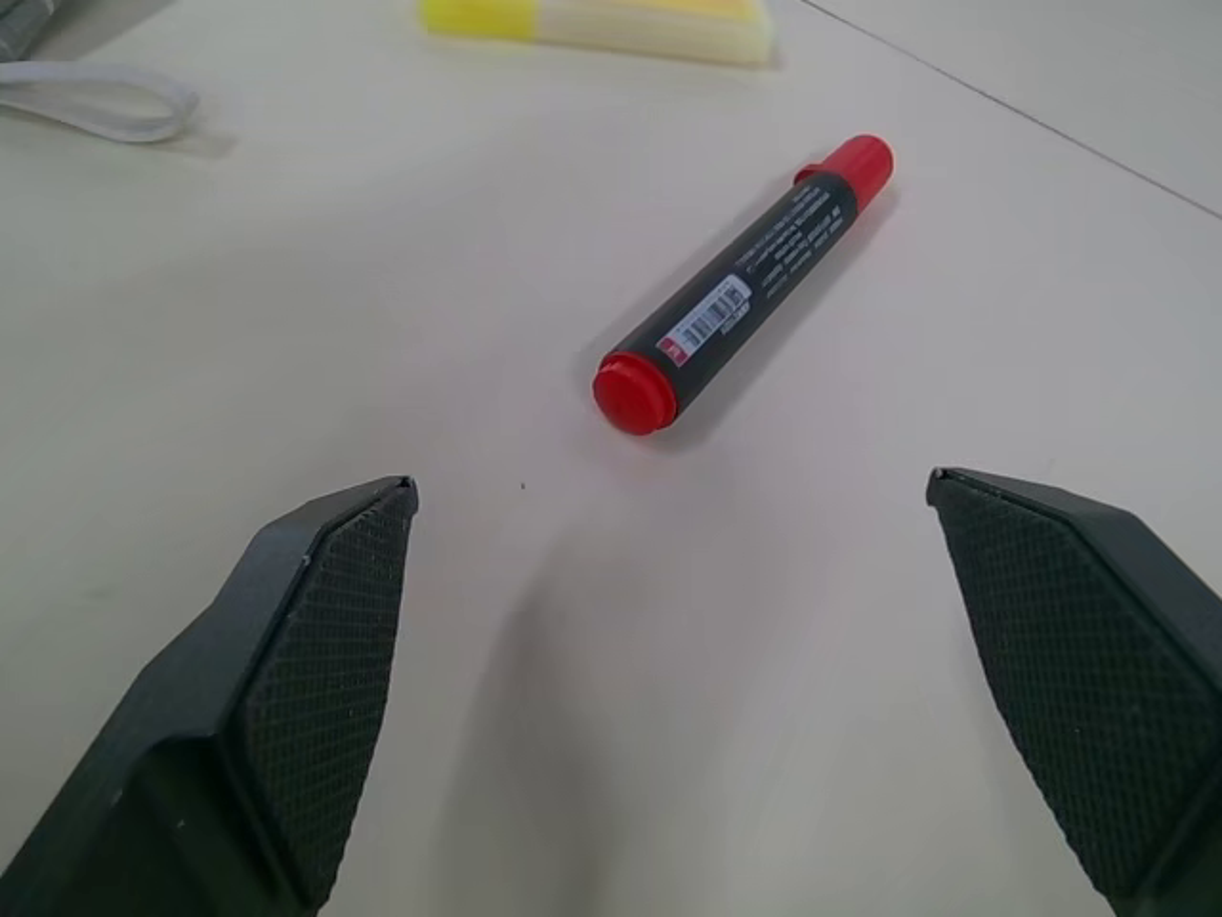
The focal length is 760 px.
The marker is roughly 2 centimeters across.
